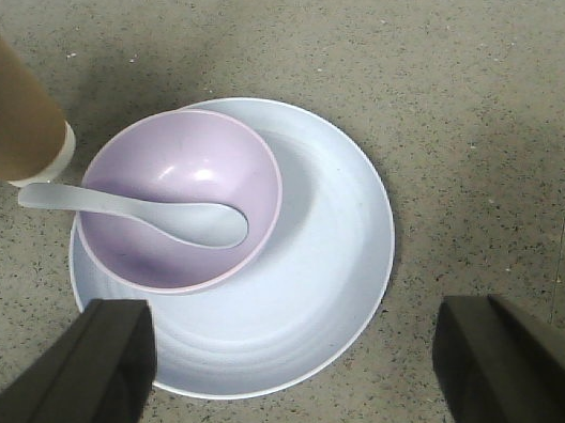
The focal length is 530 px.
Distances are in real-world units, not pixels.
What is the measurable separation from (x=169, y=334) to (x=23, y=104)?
0.17 m

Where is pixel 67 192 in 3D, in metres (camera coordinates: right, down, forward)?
(-0.136, -0.012, 0.342)

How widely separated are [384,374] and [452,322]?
26.9cm

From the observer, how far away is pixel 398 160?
1.400 ft

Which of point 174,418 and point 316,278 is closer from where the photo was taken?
point 174,418

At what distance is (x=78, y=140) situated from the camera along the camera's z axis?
1.455ft

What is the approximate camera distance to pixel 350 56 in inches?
18.82

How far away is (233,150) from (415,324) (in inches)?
7.02

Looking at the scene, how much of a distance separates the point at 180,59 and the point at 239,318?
9.75 inches

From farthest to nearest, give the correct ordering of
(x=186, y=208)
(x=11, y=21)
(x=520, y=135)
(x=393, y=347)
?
(x=11, y=21) > (x=520, y=135) > (x=186, y=208) > (x=393, y=347)

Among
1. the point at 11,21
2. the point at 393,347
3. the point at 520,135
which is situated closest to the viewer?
the point at 393,347

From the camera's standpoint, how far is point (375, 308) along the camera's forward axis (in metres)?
0.34

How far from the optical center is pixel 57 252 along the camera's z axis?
1.315ft

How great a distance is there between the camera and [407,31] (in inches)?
19.31

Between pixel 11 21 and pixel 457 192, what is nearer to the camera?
pixel 457 192

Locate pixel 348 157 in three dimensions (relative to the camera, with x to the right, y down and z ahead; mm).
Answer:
(50, -41, 403)

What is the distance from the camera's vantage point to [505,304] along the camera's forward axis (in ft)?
0.34

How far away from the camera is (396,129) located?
441 millimetres

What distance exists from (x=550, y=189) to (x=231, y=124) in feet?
0.83

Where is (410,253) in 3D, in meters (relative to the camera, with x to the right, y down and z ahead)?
(0.094, 0.031, 0.390)

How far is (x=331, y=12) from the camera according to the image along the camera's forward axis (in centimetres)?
50.3

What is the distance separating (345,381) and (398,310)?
0.06m

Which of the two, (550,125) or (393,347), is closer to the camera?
(393,347)
